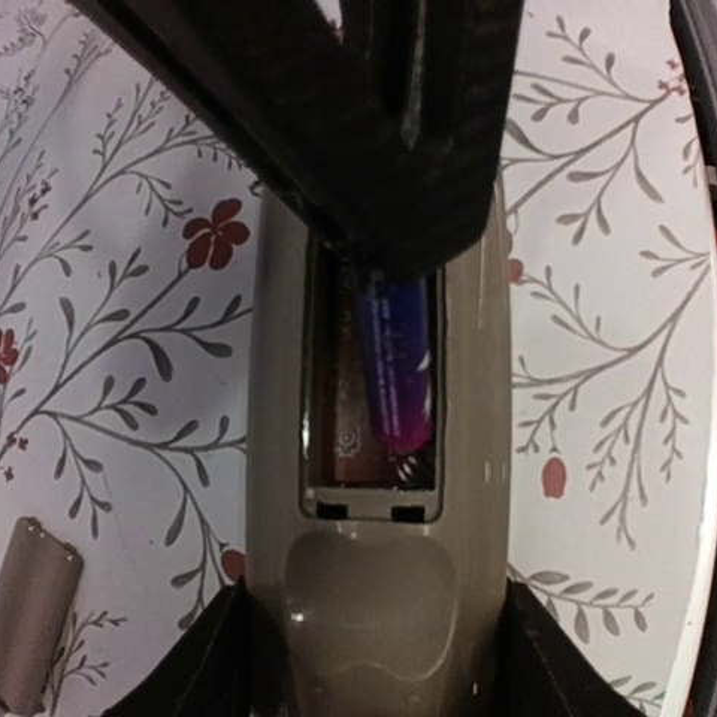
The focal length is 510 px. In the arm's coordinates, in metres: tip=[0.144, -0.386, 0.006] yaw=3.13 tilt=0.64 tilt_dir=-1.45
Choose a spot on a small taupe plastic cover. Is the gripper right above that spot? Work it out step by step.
Small taupe plastic cover: at (38, 581)
Going straight down, the gripper lands at: (372, 609)
Offset right in the picture ≈ -0.087 m
Offset up in the picture ≈ -0.006 m, ignoring height (the point only appears above the landing spot because of the viewpoint)
Picture right, in the arm's axes = (cos(yaw), sin(yaw)) = (cos(3.13), sin(3.13)) = (-1.000, 0.012)
Picture up, in the arm's axes = (-sin(yaw), cos(yaw)) = (-0.012, -1.000)
Move = offset right × picture right + offset up × picture up = -0.087 × (-1.000, 0.012) + (-0.006) × (-0.012, -1.000) = (0.087, 0.005) m
Target = tip + move = (0.144, -0.386) + (0.087, 0.005) = (0.231, -0.381) m
Distance to move = √(0.087² + 0.005²) = 0.087 m
Lined up (within 0.02 m)? 0.087 ≥ 0.02, so no
